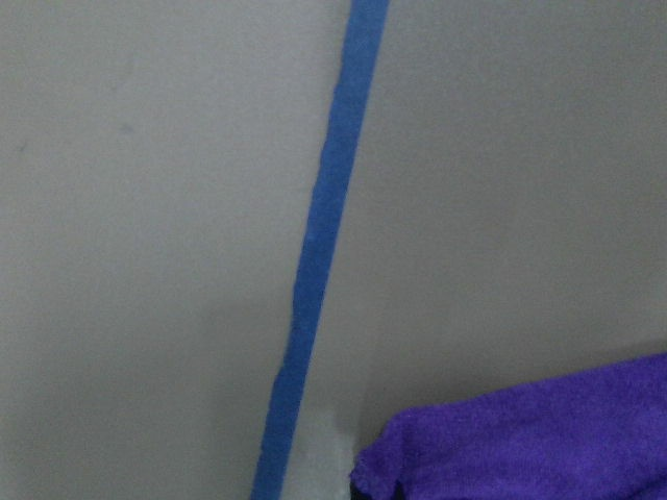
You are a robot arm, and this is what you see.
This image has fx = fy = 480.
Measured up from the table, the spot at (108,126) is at 0 centimeters.
